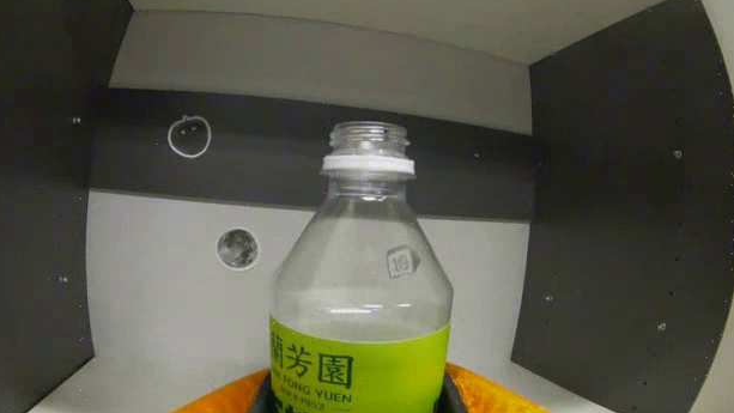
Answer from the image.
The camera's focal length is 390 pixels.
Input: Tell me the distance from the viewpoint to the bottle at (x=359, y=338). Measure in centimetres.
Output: 9.5 cm
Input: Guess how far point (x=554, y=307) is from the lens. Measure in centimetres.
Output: 35.6 cm
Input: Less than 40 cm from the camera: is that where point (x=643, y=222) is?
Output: Yes
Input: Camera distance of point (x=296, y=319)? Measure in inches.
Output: 4.0 in
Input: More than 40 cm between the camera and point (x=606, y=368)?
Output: No
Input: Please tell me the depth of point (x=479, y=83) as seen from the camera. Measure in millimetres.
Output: 390 mm
